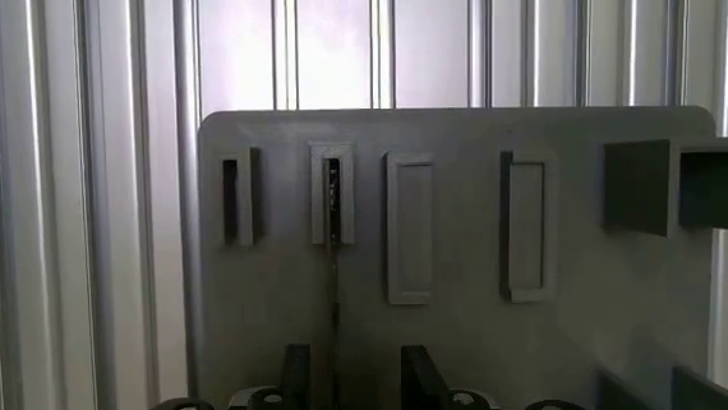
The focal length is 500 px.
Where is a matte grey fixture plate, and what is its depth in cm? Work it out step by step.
Location: (525, 296)
Edges: (197, 302), (707, 298)
Size in pixels = sqrt((707 - 197)^2 + (302 - 298)^2) = 510 px
Actual size ≈ 20.9 cm
Distance = focal length * actual size / size in pixels = 500 * 20.9 / 510 = 20.5 cm
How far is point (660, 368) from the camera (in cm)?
20.5
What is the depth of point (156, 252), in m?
0.207
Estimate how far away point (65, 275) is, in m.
0.207
